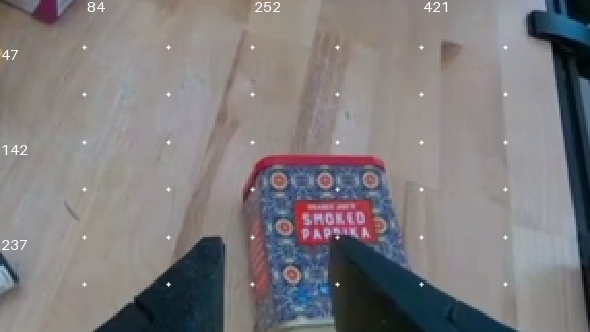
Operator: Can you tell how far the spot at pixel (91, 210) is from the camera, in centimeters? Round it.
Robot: The spot at pixel (91, 210) sits about 25 cm away.
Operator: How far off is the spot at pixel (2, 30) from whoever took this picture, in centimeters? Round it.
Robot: Depth: 28 cm.
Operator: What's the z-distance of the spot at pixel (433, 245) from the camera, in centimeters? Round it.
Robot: The depth is 30 cm.
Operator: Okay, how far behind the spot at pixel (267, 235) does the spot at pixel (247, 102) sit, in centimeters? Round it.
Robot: Around 8 cm deeper.
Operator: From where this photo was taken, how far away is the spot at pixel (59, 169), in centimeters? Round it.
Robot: 25 cm.
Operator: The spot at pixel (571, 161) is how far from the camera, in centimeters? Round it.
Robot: The spot at pixel (571, 161) sits about 37 cm away.
